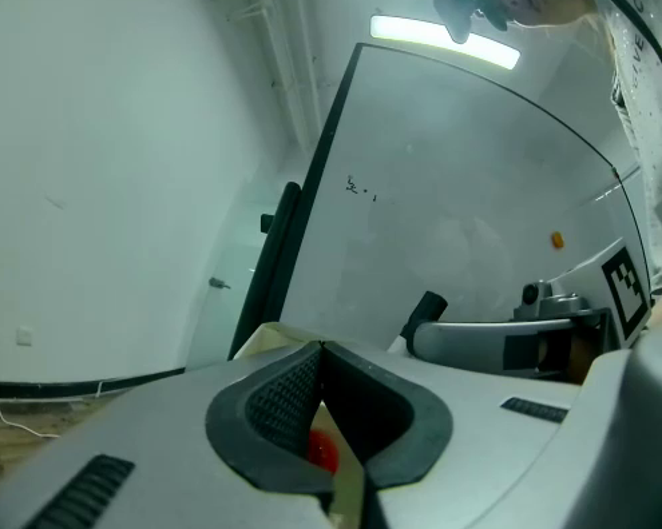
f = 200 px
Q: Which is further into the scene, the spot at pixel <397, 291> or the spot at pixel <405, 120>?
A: the spot at pixel <405, 120>
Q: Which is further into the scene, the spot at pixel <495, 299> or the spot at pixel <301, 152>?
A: the spot at pixel <301, 152>
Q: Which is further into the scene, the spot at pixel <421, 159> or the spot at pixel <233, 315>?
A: the spot at pixel <233, 315>
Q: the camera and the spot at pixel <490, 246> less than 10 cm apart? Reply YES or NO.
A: NO
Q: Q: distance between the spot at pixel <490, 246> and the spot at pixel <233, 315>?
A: approximately 221.7 cm
